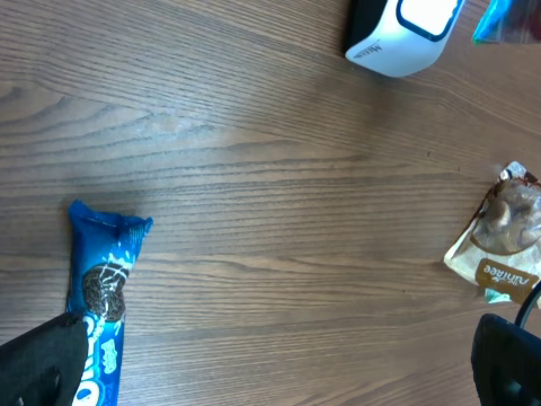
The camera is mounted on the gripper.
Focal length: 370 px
Query: Could you tell me how far to the left or right the white barcode scanner is from the fingers, in centimeters? Answer in a sentence.
Result: It comes to 11.7 centimetres to the right.
Query: The white barcode scanner: does the gripper go up or down in its camera picture to point straight at it? Answer in a sentence.
Result: It has to go up to point at the white barcode scanner.
Query: How far is it, along the gripper's heading, from the fingertips to the blue Oreo pack, in centimeters? Answer in a sentence.
Result: That'd be 16.5 centimetres.
Query: how far do the fingers have to go forward to get to the white barcode scanner
Answer in centimeters. Tell me briefly.
Result: The white barcode scanner: 30.7 centimetres.
Query: Looking at the gripper, is the blue Oreo pack off to its left or its right? Tell me briefly.
Result: The blue Oreo pack? left.
